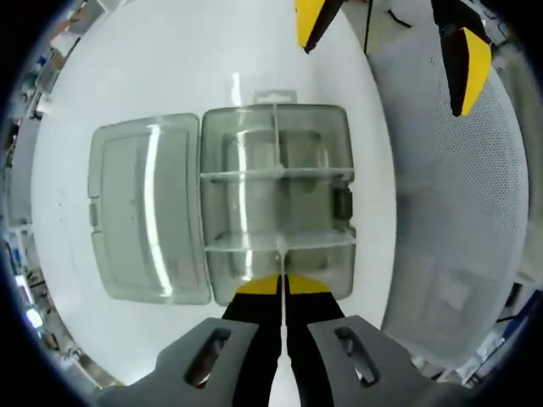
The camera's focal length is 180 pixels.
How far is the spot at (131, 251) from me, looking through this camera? 11.6cm
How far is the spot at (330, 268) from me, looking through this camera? 17.6cm
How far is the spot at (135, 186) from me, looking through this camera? 11.9cm
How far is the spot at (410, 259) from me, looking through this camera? 18.5cm
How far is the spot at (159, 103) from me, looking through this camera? 16.7cm
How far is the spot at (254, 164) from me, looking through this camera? 17.3cm
